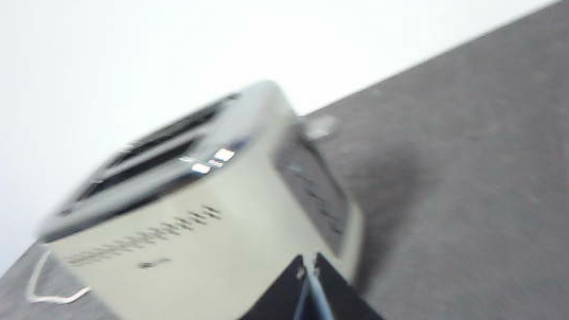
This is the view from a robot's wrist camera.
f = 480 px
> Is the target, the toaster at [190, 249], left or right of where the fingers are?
Left for the toaster at [190, 249].
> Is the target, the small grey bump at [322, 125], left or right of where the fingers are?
Right for the small grey bump at [322, 125].
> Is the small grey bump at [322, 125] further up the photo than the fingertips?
Yes.
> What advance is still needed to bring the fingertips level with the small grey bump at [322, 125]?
28.6 cm more.
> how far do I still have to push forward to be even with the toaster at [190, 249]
Looks like 22.3 cm.
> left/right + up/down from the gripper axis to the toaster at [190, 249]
The alignment correction needed for the toaster at [190, 249] in the end effector's frame is 9.4 cm left and 11.8 cm down.
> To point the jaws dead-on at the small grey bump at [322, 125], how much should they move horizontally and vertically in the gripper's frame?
It's 1.1 cm right and 3.5 cm down in the gripper's frame.
